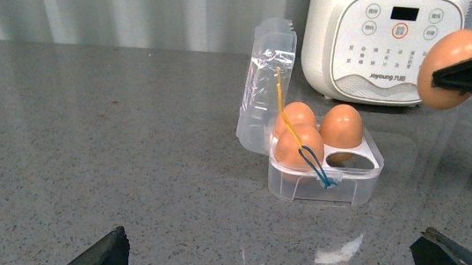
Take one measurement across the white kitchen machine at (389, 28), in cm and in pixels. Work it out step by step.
Physical size ~ 19.6 cm
Edges: (306, 28), (461, 28)
Size in pixels = 461 - 306 = 155 px
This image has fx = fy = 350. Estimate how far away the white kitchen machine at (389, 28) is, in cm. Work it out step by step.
Depth = focal length * physical size / size in pixels = 350 * 19.6 / 155 = 44.3 cm
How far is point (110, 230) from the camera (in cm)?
27.5
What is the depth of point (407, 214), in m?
0.31
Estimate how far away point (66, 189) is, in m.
0.32
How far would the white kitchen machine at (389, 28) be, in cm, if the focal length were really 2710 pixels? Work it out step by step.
Depth = focal length * physical size / size in pixels = 2710 * 19.6 / 155 = 342.7 cm
